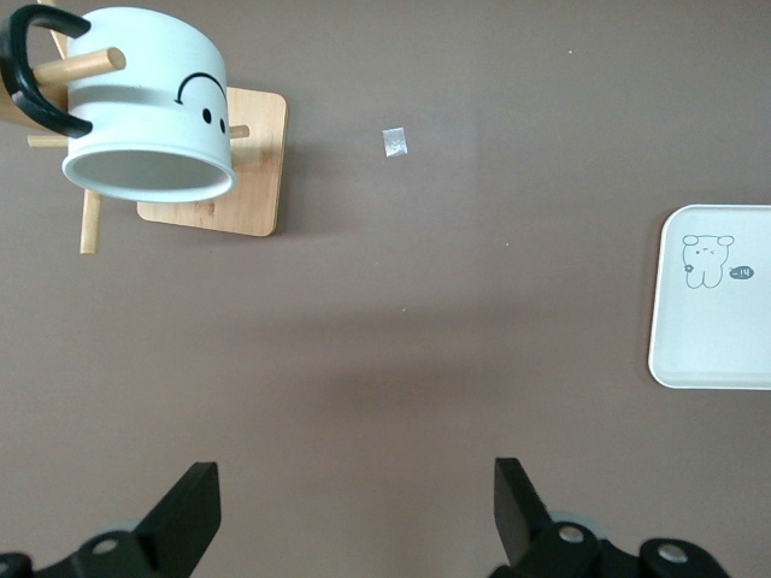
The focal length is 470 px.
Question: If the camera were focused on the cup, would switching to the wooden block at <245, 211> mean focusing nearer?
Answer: no

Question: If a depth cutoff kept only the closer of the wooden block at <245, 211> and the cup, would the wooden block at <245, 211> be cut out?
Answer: yes

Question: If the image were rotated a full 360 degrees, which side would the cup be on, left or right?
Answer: left

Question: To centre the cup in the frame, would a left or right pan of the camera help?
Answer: left

